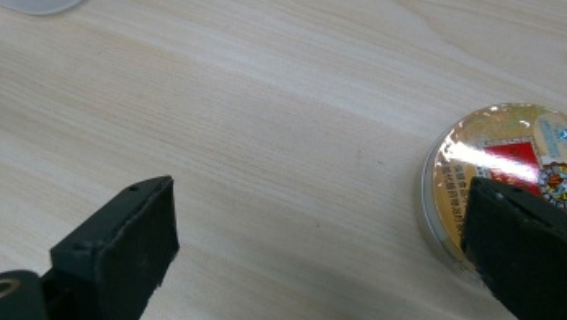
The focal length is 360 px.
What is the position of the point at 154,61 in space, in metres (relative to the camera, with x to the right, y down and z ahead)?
(-0.064, -0.049, 0.178)

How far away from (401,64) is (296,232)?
9.4 cm

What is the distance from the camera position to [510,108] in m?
0.13

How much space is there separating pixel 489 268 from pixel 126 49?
0.18 m

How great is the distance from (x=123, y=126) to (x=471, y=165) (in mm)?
149

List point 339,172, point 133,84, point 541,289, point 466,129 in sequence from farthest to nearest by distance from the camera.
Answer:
point 133,84 > point 339,172 > point 466,129 > point 541,289

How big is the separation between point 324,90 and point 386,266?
0.08m

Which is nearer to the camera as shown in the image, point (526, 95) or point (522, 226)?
point (522, 226)

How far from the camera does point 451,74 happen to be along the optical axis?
6.57 inches

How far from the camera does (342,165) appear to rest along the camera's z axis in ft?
0.51

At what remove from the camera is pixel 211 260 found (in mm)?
145

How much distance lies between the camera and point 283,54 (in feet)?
0.58

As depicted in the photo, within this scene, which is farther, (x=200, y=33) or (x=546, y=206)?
(x=200, y=33)

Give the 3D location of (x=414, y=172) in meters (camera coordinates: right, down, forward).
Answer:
(0.056, 0.005, 0.152)

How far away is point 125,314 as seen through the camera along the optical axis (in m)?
0.07

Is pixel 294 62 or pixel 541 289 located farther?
pixel 294 62

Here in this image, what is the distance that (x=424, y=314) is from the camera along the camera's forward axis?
0.439 ft

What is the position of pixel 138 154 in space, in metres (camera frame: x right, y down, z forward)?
(-0.066, -0.003, 0.162)

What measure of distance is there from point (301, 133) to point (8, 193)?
0.13 metres

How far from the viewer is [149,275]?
0.08 meters

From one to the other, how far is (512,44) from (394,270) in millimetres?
123

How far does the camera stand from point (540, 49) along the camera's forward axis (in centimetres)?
16.9

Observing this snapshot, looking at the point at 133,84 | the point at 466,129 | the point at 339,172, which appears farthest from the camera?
the point at 133,84
